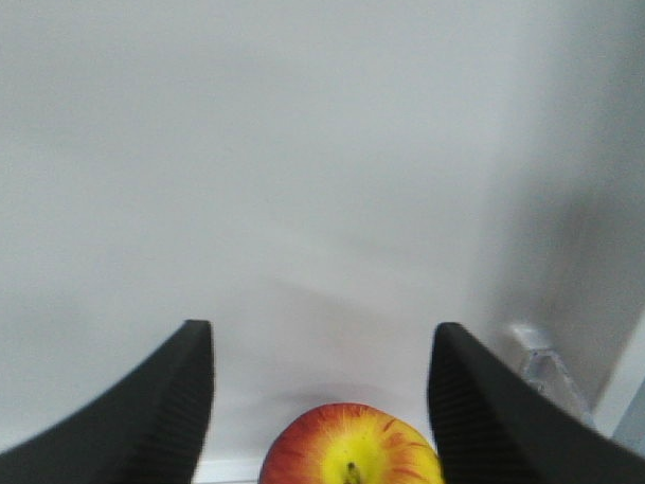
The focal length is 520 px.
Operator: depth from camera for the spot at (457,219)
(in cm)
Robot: 20.5 centimeters
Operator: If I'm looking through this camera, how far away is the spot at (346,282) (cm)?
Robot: 21.3 centimeters
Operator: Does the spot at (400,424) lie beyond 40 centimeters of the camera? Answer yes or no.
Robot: no
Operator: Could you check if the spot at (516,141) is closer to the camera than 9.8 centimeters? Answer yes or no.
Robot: no
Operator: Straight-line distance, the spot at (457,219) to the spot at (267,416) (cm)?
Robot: 12.6 centimeters
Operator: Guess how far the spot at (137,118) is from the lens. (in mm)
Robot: 179 millimeters
